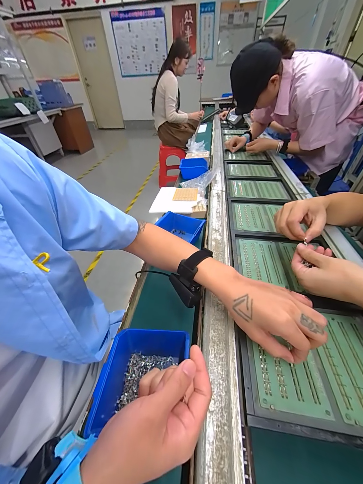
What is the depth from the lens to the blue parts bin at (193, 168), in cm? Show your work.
Opposite edges: (179, 168), (208, 168)
Actual span parallel to the image plane ≈ 14.4 cm
Apparent span = 208 - 179 = 29 px
Focal length ≈ 180 px
Depth = focal length × actual span / apparent span = 180 × 14.4 / 29 = 89.4 cm
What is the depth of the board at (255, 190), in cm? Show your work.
Opposite edges: (228, 187), (287, 191)
Actual span parallel to the image plane ≈ 21.5 cm
Apparent span = √((287 - 228)² + (191 - 187)²) = 59 px
Depth = focal length × actual span / apparent span = 180 × 21.5 / 59 = 65.6 cm
